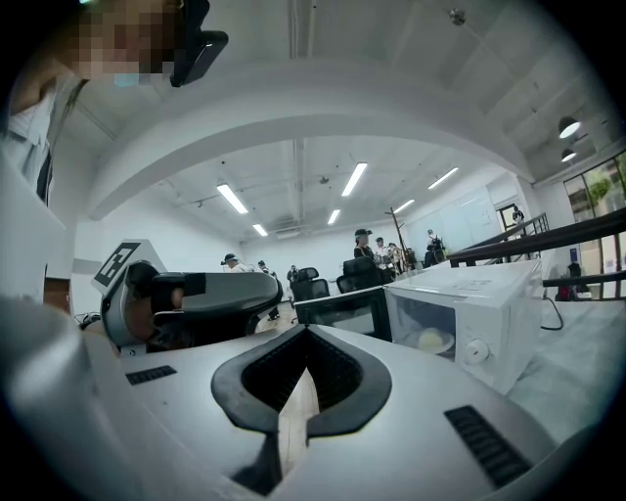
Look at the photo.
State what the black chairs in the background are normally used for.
Sitting on
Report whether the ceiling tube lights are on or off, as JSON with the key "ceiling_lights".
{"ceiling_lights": "on"}
Compare the depth of the spot at <367, 184> and the microwave door at <341, 311>. Which is farther?
the spot at <367, 184>
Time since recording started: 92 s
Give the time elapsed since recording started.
92 seconds
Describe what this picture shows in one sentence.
A fisheye view from a gripper shows a white microwave on a work surface in a large white room, with office chairs and several people in the background.
What's the range from the camera to the point at <430, 341>?
about 36 centimeters
